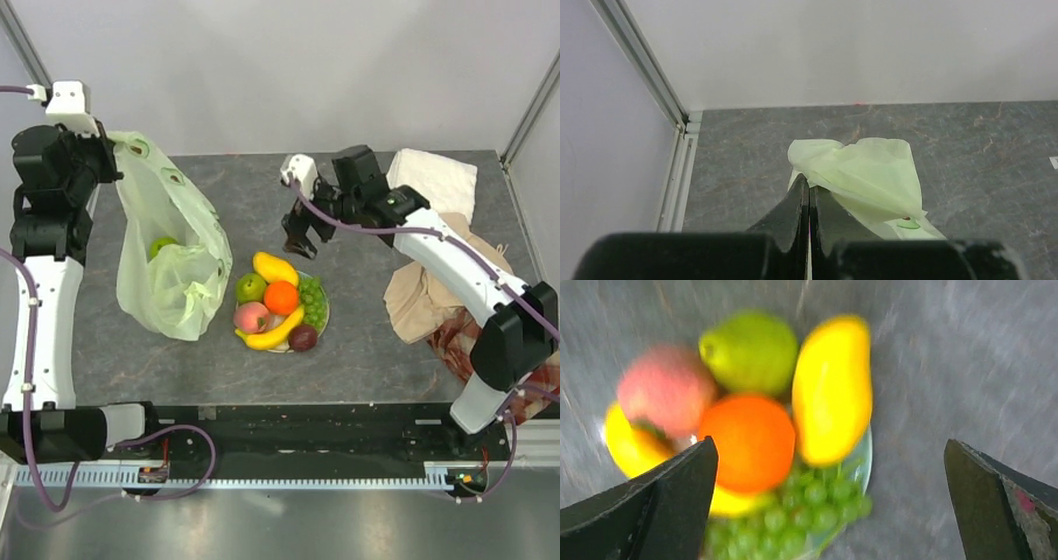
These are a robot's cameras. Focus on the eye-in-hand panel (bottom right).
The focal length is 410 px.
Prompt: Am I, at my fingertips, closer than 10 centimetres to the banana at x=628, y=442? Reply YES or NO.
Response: NO

